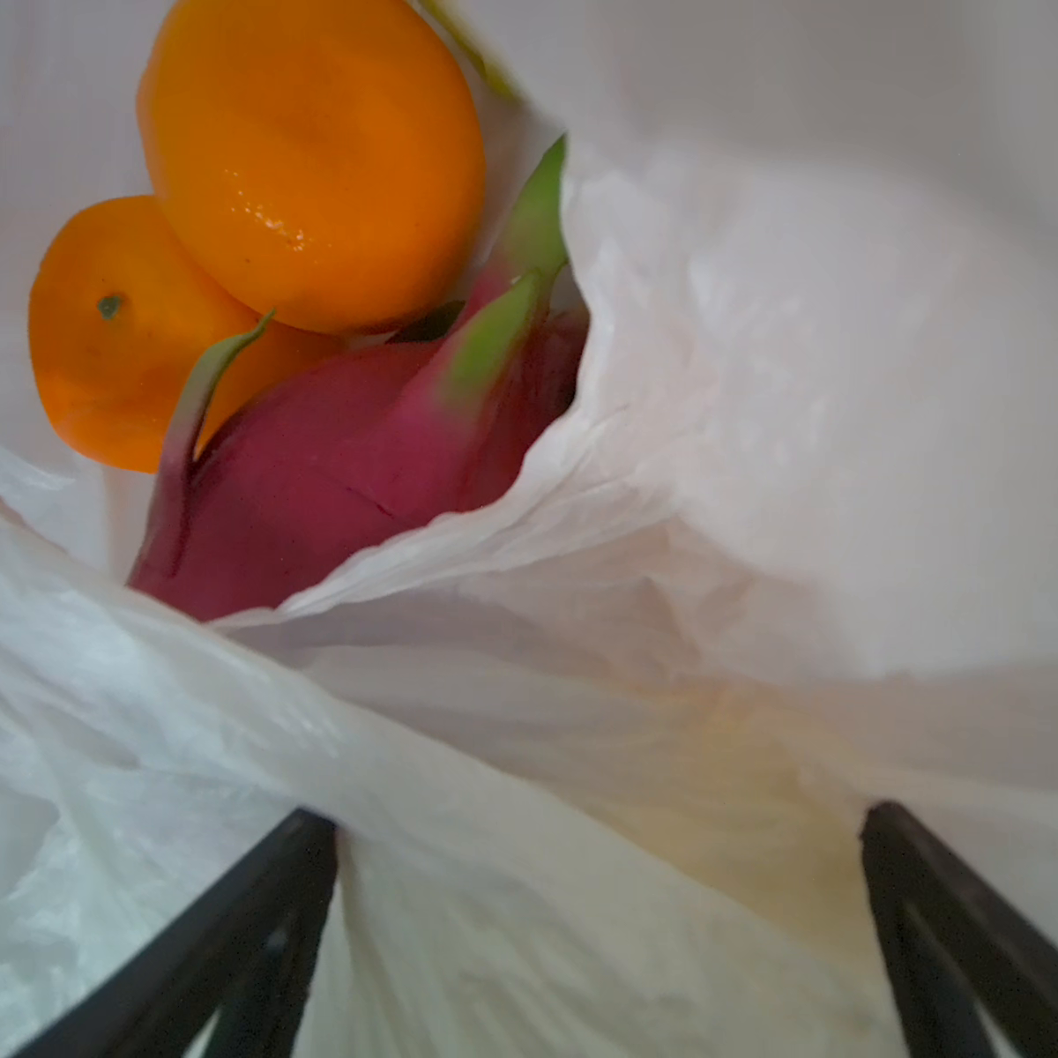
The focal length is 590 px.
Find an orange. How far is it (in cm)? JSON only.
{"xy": [305, 104], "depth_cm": 12.3}
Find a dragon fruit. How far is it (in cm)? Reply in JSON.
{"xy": [398, 431], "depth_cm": 10.7}
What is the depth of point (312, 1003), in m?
0.088
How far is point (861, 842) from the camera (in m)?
0.097
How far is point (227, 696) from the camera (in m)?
0.086
